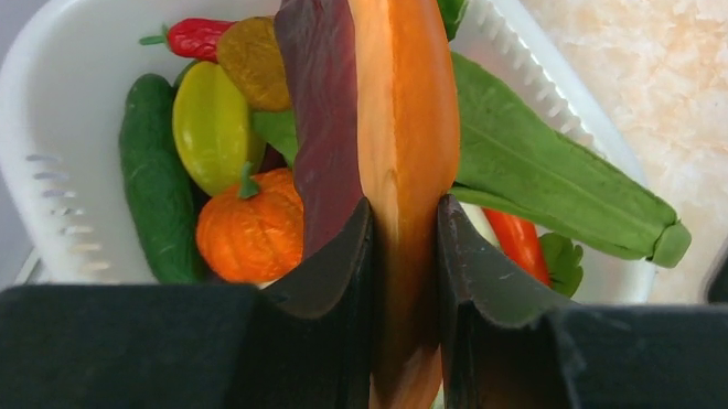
Operator: Turn the image a quarter turn counterclockwise. Which of the red pepper at (x=193, y=36) or the cucumber at (x=157, y=189) would then be further left?
A: the cucumber
B: the red pepper
Robot: B: the red pepper
Operator: If the red pepper at (x=193, y=36) swapped spots with whatever lies at the centre of the frame, would the centre item head left or right?
A: right
B: left
Robot: B: left
Operator: To drag the cucumber at (x=157, y=189) toward the middle of the image, which side of it do you hold, left or right?
A: right
B: left
Robot: A: right
Operator: Which vertical edge of the frame is the closest one to the red pepper at (x=193, y=36), right or left?
A: right
B: left
Robot: B: left
Operator: Pushed sideways the short way to the frame's border, which border does the cucumber at (x=157, y=189) hit, left or right?
A: right
B: left
Robot: B: left
